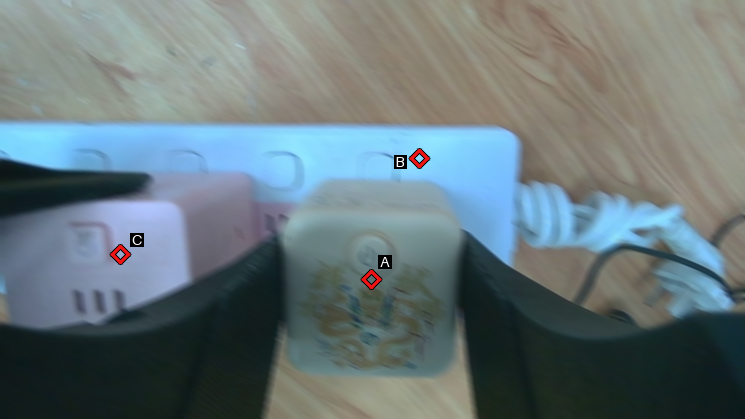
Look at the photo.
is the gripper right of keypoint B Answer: no
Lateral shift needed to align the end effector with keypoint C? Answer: left by 7.4 centimeters
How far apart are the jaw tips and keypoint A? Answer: 2.8 centimeters
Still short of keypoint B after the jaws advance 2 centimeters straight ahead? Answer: yes
